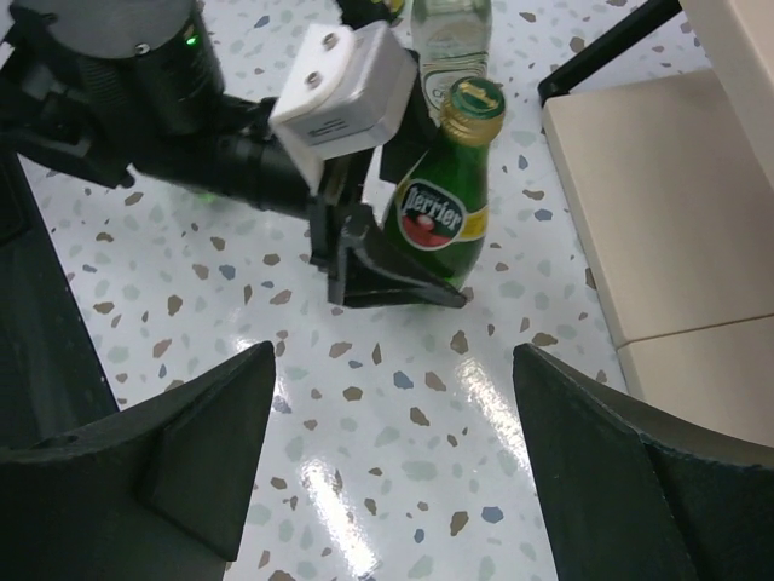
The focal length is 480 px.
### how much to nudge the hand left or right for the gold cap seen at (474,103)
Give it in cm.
Right 3.5 centimeters.

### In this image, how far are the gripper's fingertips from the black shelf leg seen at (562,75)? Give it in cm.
Approximately 38.9 centimeters.

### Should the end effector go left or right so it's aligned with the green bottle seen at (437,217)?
Right.

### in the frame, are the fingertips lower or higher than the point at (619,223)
Lower.

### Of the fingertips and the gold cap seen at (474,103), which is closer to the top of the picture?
The gold cap seen at (474,103).

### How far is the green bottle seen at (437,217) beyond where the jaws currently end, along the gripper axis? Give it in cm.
Approximately 11.4 centimeters.

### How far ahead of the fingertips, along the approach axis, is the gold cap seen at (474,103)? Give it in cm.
Approximately 11.4 centimeters.

